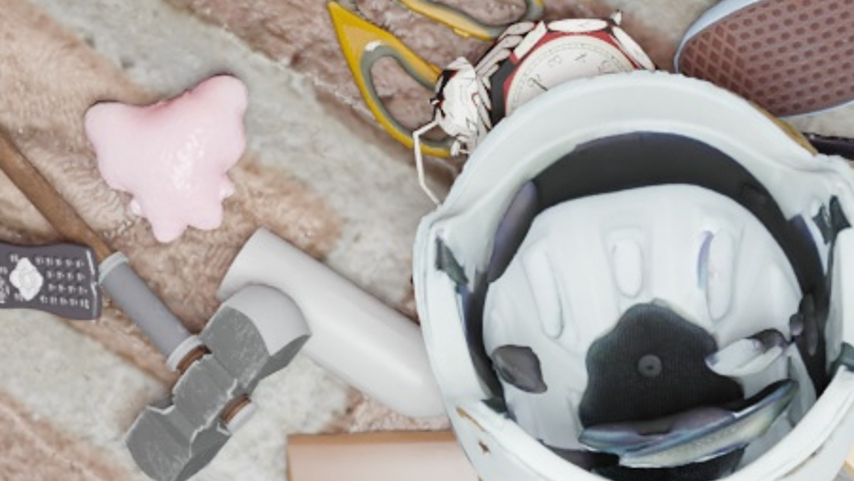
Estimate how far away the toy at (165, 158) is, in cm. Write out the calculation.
Edges: (231, 75), (158, 241)
Physical size ~ 10.9 cm
Size in pixels = sqrt((231 - 158)**2 + (241 - 75)**2) = 181 px
Focal length ~ 1740 px
Distance from the camera = focal length * physical size / size in pixels = 1740 * 10.9 / 181 = 104.8 cm
